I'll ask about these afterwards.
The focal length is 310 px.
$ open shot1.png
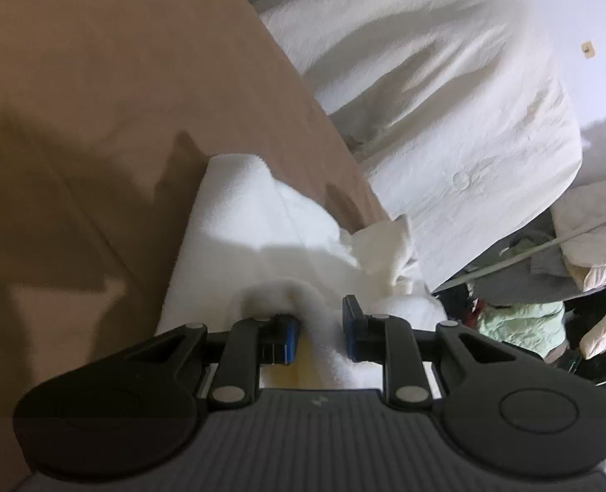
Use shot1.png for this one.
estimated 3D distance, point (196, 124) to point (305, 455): 9 in
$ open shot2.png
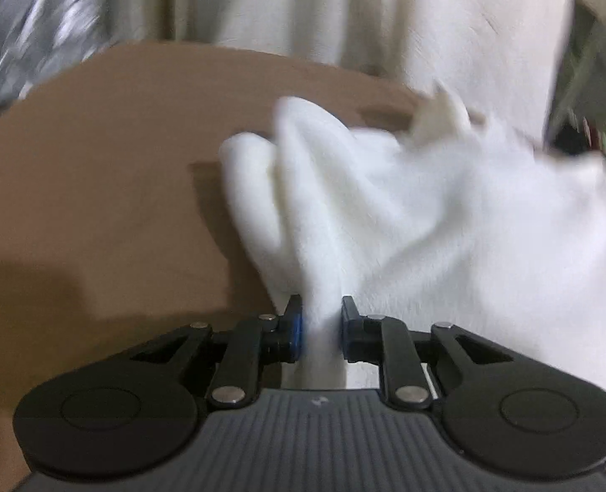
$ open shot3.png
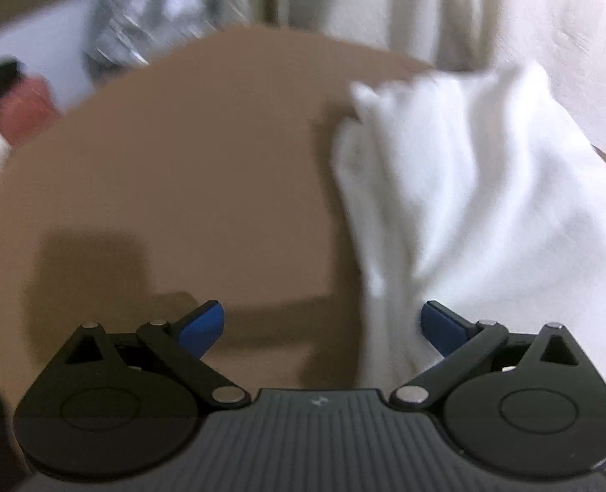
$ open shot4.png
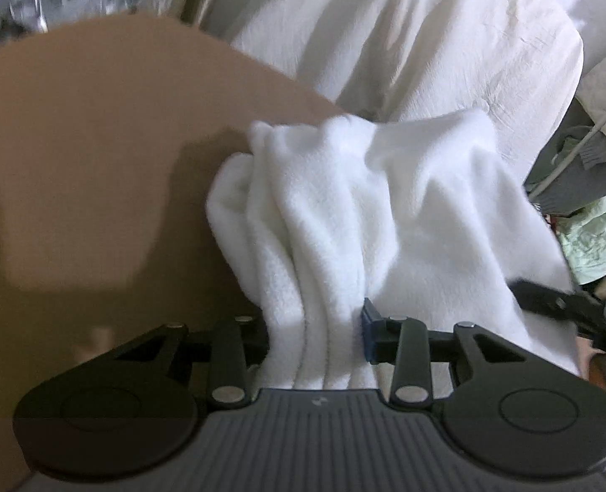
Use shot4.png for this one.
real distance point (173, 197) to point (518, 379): 7 in
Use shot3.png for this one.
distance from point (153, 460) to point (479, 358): 3 in
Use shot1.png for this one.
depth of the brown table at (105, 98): 6 in
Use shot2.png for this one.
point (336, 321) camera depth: 5 in
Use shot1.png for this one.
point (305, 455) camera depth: 2 in
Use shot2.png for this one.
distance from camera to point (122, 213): 8 in
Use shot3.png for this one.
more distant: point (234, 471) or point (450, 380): point (450, 380)
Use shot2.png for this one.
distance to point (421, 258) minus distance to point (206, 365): 3 in
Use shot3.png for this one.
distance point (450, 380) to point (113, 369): 3 in
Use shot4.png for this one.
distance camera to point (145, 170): 6 in
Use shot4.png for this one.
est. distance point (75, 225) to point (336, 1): 26 in
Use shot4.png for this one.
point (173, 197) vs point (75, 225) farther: point (173, 197)
